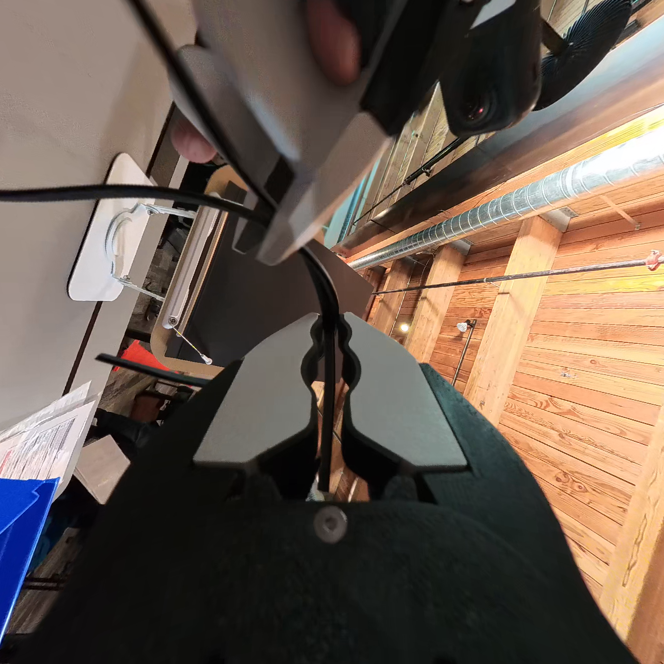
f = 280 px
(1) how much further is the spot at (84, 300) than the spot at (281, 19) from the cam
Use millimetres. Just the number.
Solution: 360
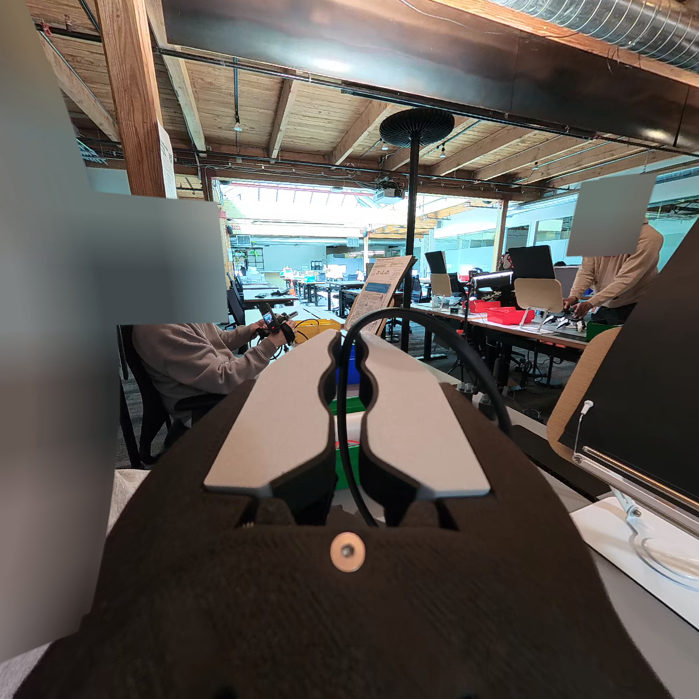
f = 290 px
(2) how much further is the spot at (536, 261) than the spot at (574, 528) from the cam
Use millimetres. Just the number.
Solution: 1835
